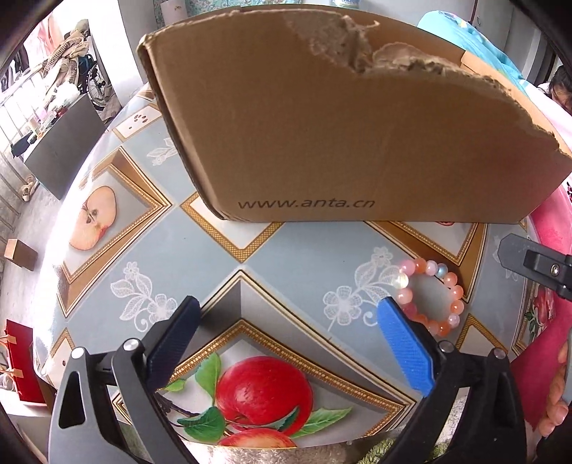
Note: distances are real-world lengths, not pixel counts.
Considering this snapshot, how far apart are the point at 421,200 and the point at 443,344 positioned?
8.3 cm

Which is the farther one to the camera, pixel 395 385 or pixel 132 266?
pixel 132 266

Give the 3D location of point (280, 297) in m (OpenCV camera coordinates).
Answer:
(-0.003, 0.031, 0.116)

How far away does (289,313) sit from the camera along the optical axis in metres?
0.11

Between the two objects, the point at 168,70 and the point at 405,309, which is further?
the point at 405,309

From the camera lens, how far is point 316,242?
0.13m

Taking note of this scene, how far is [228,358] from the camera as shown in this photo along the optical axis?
10.1 cm

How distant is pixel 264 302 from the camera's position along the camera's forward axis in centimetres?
11.5

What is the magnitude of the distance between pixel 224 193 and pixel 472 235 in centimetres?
18.5

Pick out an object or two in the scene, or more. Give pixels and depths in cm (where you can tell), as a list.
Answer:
- pink-and-orange beaded bracelet (430, 296)
- printed red apple (262, 389): 9.3 cm
- bench (200, 257): 12.6 cm

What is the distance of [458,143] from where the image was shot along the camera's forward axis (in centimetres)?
6.8

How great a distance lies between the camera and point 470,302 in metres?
0.11

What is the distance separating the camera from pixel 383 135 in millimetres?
71

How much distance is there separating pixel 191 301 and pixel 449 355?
117 mm

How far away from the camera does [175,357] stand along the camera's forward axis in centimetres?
7.5

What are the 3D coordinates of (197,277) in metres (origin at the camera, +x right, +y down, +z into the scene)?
(-0.052, 0.022, 0.120)

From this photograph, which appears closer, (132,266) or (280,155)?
(280,155)

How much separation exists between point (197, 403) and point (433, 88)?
176mm
